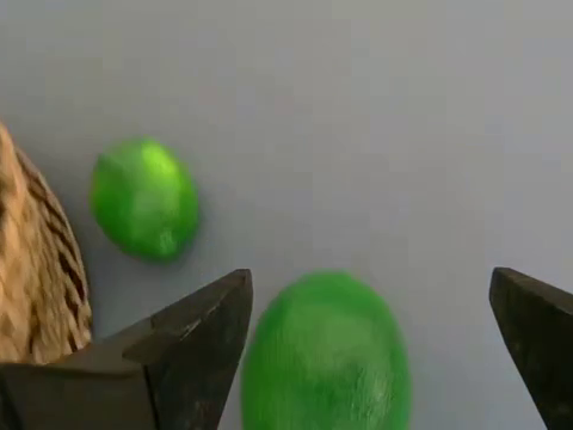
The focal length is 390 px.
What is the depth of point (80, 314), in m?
0.191
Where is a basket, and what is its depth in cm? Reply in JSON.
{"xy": [19, 308], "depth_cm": 14.4}
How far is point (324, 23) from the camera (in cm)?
28.0
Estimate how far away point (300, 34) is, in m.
0.277
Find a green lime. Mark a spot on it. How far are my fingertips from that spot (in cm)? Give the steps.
Where the fingertips would meet: at (370, 283), depth ≈ 10.9 cm
Green lime: at (145, 204), depth ≈ 18.2 cm
Forward = object depth - fingertip depth = 18.2 - 10.9 = 7.3 cm
Right of the fingertips ≈ -10.0 cm
Down from the fingertips ≈ -2.4 cm
Straight-line distance = sqrt(forward^2 + right^2 + down^2) = sqrt(7.3^2 + (-10.0)^2 + (-2.4)^2) = 12.6 cm
